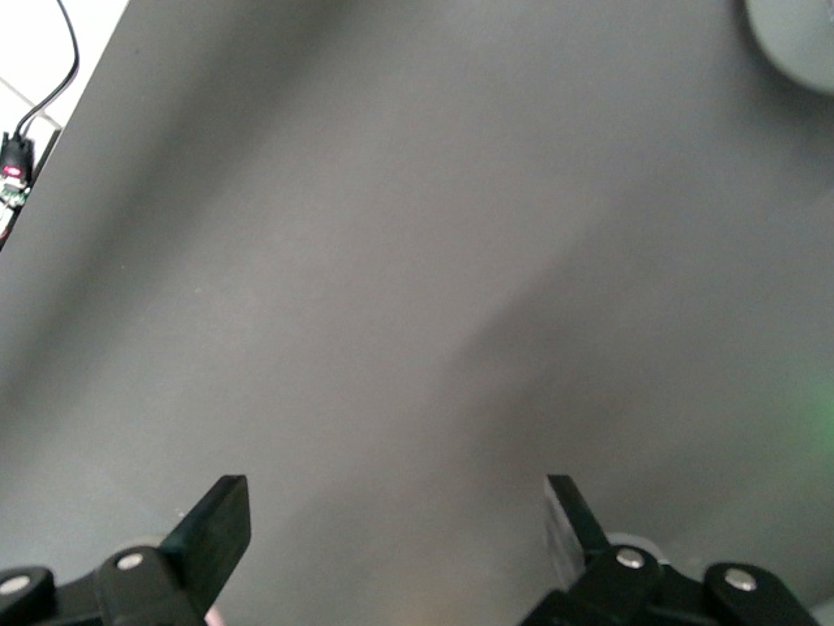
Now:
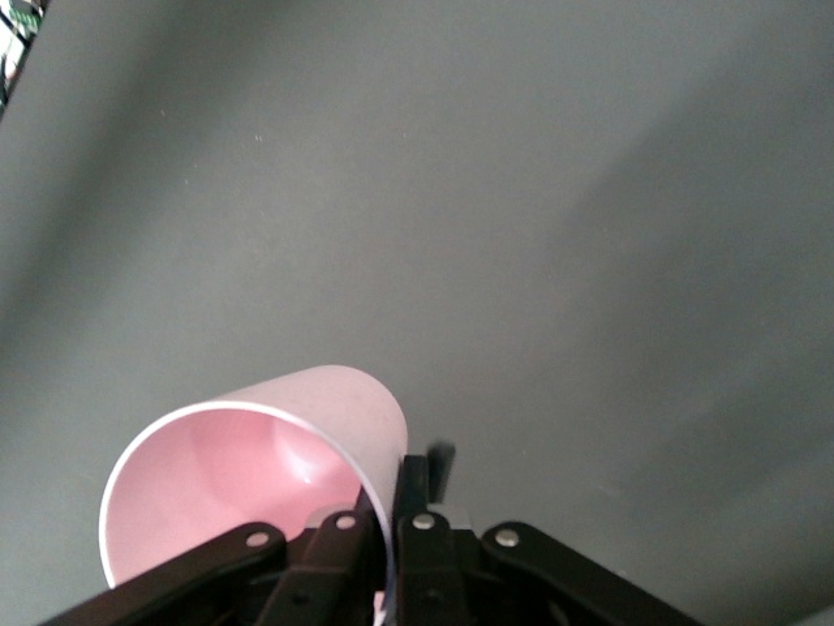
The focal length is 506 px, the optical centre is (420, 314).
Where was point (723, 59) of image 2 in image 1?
[557, 248]
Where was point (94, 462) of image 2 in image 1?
[68, 532]
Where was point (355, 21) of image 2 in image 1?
[270, 208]
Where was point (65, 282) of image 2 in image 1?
[45, 389]
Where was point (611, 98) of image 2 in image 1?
[473, 272]
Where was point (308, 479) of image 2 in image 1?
out of view
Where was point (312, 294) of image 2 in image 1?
[245, 407]
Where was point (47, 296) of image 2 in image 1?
[30, 399]
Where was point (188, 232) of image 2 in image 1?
[144, 356]
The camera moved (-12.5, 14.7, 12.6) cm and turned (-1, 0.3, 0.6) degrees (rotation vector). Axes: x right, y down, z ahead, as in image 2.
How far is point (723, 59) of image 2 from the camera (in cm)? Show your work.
Same point in image 1: (557, 248)
Lens distortion: small
Corrected for the turn = (557, 248) rotated by (1, -0.3, -0.6) degrees = (554, 238)
Parallax in y = 238 - 59 = 179 px
Pixels from centre = 238 - 314 = -76 px
Depth = (focal length · move down - pixels from centre · move ahead) / parallax = (506 · 14.7 - (-76) · 12.6) / 179 = (7438.2 - (-957.6)) / 179 = 8395.8 / 179 = 46.9 cm
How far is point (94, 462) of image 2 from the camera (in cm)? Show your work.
Same point in image 1: (68, 532)
Lens distortion: small
Corrected for the turn = (68, 532) rotated by (1, -0.3, -0.6) degrees = (69, 526)
Parallax in y = 526 - 462 = 64 px
Pixels from centre = 526 - 314 = 212 px
Depth = (focal length · move down - pixels from centre · move ahead) / parallax = (506 · 14.7 - 212 · 12.6) / 64 = (7438.2 - 2671.2) / 64 = 4767 / 64 = 74.5 cm
